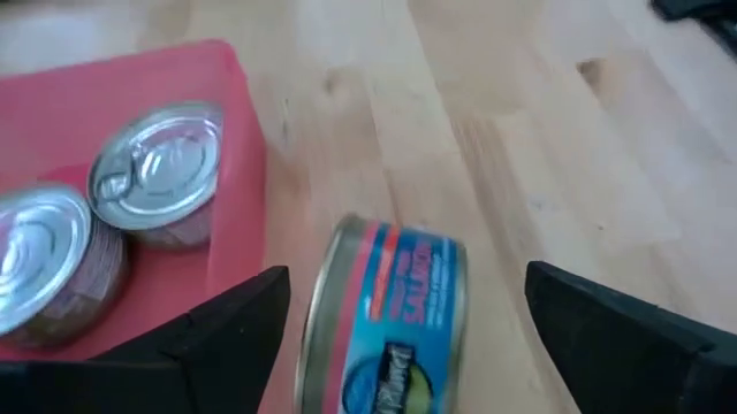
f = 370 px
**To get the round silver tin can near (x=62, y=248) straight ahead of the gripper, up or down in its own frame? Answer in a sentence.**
In the end effector's frame, the vertical direction toward the round silver tin can near (x=62, y=248) is down.

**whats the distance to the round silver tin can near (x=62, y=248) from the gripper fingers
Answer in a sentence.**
The round silver tin can near (x=62, y=248) is 179 millimetres away.

